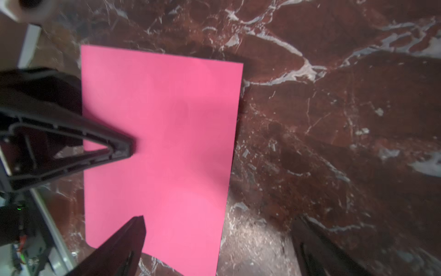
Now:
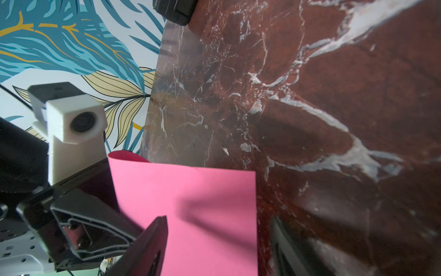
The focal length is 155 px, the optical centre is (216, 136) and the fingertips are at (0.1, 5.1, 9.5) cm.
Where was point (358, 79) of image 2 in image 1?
[309, 24]
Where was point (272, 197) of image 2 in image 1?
[247, 108]
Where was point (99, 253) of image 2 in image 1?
[52, 176]
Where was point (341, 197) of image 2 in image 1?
[295, 95]
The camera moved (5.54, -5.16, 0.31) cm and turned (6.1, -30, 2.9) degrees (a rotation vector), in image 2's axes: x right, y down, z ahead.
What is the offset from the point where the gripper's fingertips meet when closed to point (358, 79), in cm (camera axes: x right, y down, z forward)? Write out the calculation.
In image 1: (309, 24)
Lens distortion: small
Without the rotation = (309, 24) rotated by (-6.1, 30, -2.9) degrees = (457, -26)
Parallax in y = -26 - 79 = -105 px
Pixels from centre = -26 - 136 = -162 px
Depth = (focal length · move down - pixels from centre · move ahead) / parallax = (155 · (-5.16) - (-162) · 0.31) / (-105) = (-799.8 - (-50.22)) / (-105) = -749.58 / (-105) = 7.1 cm
Right of the camera ≈ 6.6 cm
Down from the camera ≈ -2.4 cm
From the fingertips = (right, down, depth) - fingertips = (6.6, -2.4, 7.1) - (0.1, 5.1, 9.5) = (6.5, -7.5, -2.4) cm
Between the fingers? no
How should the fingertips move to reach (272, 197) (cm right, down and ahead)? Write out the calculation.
In image 1: (247, 108)
Lens distortion: small, but non-square pixels can throw off triangulation
Depth by eye ≈ 10.6 cm
Right of the camera ≈ 3.9 cm
Down from the camera ≈ 3.9 cm
From the fingertips = (right, down, depth) - fingertips = (3.9, 3.9, 10.6) - (0.1, 5.1, 9.5) = (3.8, -1.2, 1.1) cm
Between the fingers? no
